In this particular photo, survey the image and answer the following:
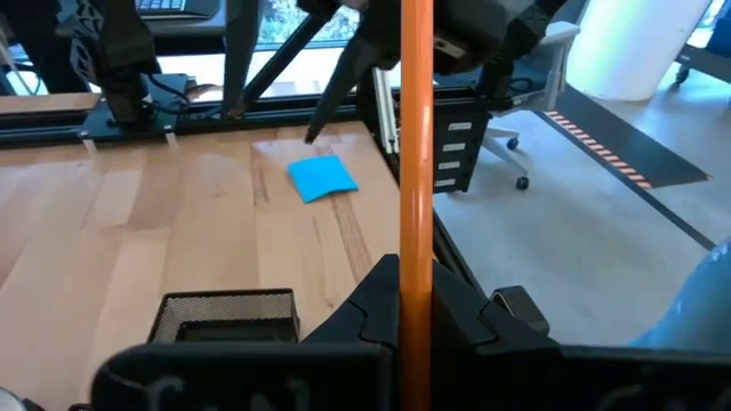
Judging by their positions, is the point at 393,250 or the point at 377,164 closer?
the point at 393,250

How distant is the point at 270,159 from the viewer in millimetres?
533

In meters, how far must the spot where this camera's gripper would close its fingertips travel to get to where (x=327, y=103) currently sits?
0.109

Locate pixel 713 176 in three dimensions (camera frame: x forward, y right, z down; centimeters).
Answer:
(209.2, 197.0, -18.8)

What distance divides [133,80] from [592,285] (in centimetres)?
157.0

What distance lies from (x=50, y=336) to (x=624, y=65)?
3.302 metres

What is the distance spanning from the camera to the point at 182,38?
75.0 cm

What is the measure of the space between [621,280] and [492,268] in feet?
1.695

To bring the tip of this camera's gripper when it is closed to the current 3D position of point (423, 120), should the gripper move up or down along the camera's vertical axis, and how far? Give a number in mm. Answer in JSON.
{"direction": "up", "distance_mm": 39}

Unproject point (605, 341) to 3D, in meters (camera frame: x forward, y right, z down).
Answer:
(1.227, 0.794, 0.445)

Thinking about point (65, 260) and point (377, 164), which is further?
point (377, 164)

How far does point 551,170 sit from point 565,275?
0.789 m

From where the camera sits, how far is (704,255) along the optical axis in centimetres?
159.4

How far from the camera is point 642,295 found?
1.401m

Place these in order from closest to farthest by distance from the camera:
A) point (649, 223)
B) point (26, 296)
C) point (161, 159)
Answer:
point (26, 296)
point (161, 159)
point (649, 223)

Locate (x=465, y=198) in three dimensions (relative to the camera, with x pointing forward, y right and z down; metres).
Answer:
(1.789, 0.467, -0.054)

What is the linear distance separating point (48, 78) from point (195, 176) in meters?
0.561

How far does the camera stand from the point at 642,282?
145.2 cm

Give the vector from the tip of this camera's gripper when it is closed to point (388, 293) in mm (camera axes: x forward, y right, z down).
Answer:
(-31, -6, -1)

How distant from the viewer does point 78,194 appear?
45.2 cm

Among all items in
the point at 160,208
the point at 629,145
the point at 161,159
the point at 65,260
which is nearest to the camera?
the point at 65,260

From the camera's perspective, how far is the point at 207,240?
410 mm

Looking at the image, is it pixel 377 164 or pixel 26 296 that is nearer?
pixel 26 296

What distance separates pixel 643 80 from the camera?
2.675m

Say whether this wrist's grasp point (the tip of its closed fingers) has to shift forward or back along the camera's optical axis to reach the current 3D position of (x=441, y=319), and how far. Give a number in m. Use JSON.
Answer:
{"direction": "back", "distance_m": 0.037}

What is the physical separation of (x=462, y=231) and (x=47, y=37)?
1.429 m

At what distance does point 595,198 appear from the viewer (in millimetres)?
1865
